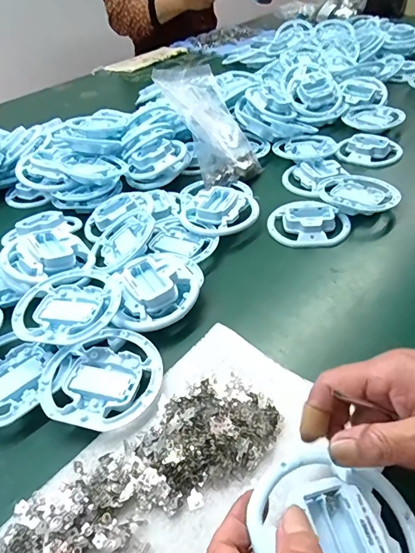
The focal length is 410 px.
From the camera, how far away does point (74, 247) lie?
496 millimetres

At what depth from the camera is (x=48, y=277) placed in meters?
0.452

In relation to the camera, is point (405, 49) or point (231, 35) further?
point (231, 35)

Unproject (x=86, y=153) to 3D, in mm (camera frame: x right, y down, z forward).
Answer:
(-191, -196, 642)

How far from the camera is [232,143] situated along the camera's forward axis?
0.646 m

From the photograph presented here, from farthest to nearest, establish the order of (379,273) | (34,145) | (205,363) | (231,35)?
(231,35) → (34,145) → (379,273) → (205,363)

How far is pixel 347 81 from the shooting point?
32.48 inches

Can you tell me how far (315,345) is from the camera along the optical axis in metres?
0.397

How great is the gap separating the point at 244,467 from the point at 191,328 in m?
0.167

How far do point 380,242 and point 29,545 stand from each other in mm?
468

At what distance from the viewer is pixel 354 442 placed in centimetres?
24.1

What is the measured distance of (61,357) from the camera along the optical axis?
0.383 metres

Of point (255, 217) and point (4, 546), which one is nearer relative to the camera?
point (4, 546)

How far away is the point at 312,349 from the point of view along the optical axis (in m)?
0.395

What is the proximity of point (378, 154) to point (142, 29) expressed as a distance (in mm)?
1084

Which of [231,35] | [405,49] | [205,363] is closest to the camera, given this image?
[205,363]

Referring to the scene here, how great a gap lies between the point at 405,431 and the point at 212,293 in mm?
271

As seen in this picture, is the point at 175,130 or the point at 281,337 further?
the point at 175,130

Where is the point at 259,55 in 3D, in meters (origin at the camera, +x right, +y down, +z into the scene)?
(0.146, -0.617, 1.133)

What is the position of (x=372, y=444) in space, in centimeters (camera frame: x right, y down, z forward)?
(9.6, 9.8, 23.7)

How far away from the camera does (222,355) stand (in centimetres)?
38.4

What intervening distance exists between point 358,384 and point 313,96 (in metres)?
0.671

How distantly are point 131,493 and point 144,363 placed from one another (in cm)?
11.5
